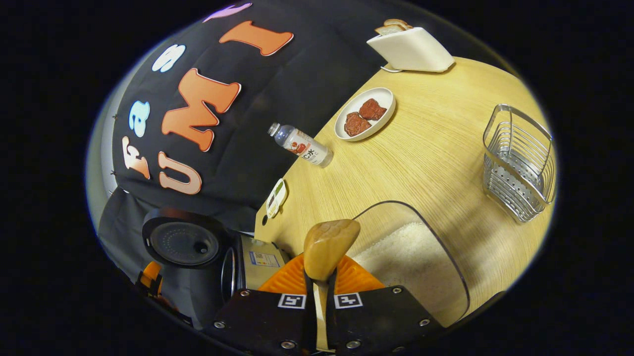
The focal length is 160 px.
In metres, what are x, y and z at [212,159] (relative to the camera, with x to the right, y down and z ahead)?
(-0.486, -0.112, 0.609)

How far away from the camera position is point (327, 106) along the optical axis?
564 mm

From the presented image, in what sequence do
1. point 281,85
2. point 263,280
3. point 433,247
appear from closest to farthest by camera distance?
point 433,247 → point 263,280 → point 281,85

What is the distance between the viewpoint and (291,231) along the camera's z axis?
17.67 inches

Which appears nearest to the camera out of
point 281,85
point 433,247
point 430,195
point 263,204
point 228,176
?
point 433,247

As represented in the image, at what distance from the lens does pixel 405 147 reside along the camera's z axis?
9.96 inches

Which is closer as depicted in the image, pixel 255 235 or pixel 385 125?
pixel 385 125

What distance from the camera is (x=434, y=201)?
173 mm

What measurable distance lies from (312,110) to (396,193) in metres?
0.501

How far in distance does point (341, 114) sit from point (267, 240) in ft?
1.913

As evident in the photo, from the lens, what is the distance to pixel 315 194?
437mm

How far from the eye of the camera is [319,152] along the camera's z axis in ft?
1.346

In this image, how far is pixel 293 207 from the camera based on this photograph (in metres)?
0.507

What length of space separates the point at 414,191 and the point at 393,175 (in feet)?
0.182

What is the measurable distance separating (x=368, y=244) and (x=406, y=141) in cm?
21.9

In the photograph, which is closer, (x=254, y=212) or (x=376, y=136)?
(x=376, y=136)

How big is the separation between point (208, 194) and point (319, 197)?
2.211ft

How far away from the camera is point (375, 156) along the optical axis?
31.1cm

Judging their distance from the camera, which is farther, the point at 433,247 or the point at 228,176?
the point at 228,176

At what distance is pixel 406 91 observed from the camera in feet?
0.974

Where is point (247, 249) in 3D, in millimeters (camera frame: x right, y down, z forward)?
(-142, 156, 271)

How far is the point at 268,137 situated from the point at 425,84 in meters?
0.601

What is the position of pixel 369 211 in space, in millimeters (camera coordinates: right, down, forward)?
(90, 60, 260)
